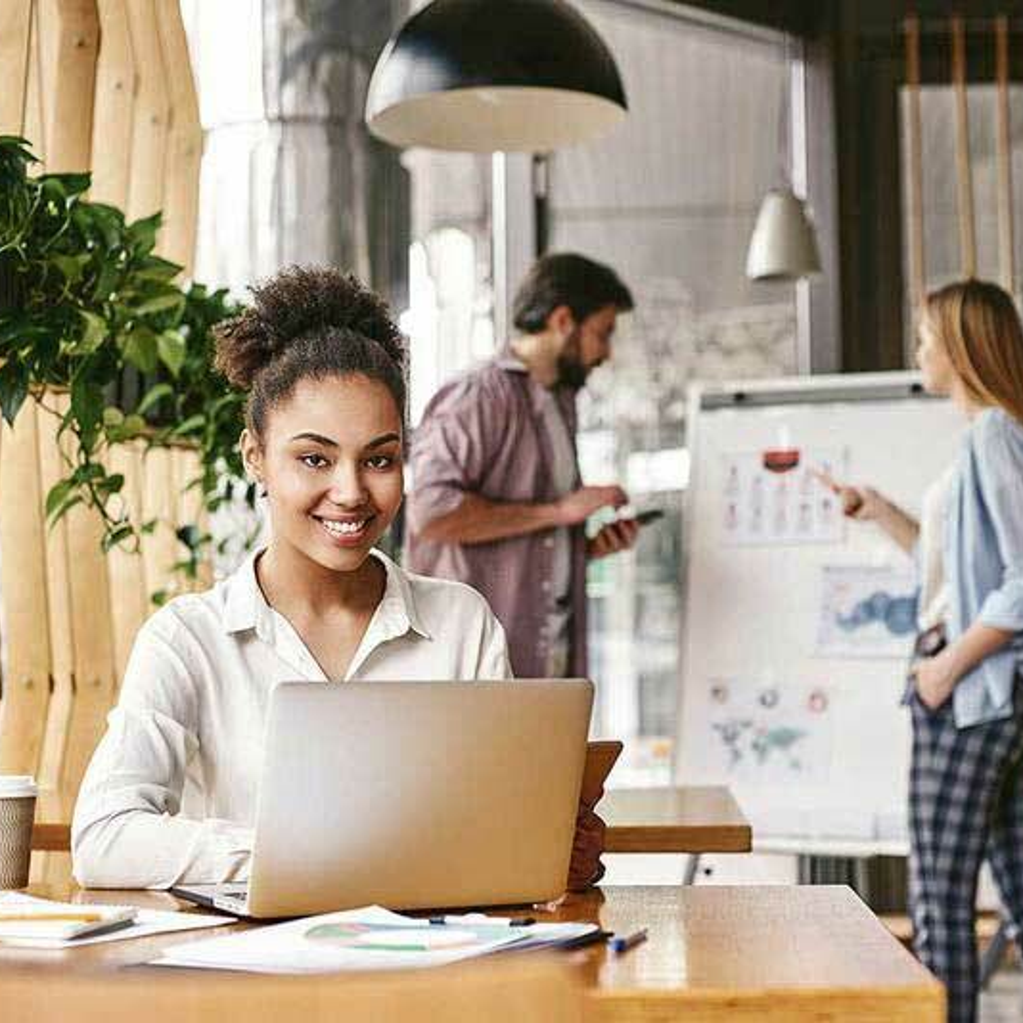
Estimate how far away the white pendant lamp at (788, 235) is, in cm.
600.0
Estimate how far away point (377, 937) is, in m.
1.449
